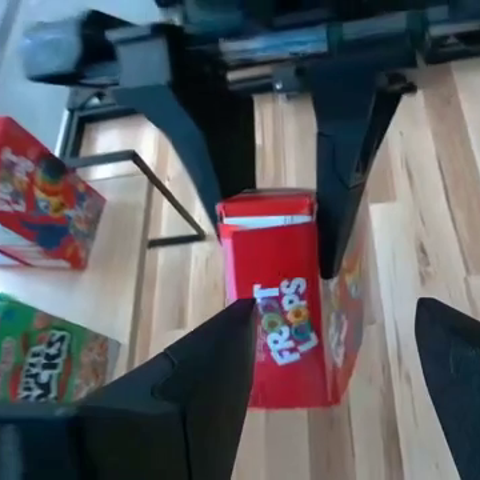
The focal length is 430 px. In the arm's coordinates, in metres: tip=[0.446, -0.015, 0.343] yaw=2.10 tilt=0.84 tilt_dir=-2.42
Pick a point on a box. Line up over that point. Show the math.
Box: at (287, 314)
Spot straight below the gripper: (388, 426)
Offset right in the picture ≈ -0.021 m
Offset up in the picture ≈ 0.011 m
Picture right, in the arm's axes = (cos(yaw), sin(yaw)) = (cos(2.10), sin(2.10)) = (-0.505, 0.863)
Picture up, in the arm's axes = (-sin(yaw), cos(yaw)) = (-0.863, -0.505)
Move = offset right × picture right + offset up × picture up = -0.021 × (-0.505, 0.863) + 0.011 × (-0.863, -0.505) = (0.001, -0.024) m
New position = tip + move = (0.446, -0.015) + (0.001, -0.024) = (0.447, -0.039) m
Distance to move = √(0.001² + (-0.024)²) = 0.024 m
Already lined up (within 0.02 m)? 0.024 ≥ 0.02, so no
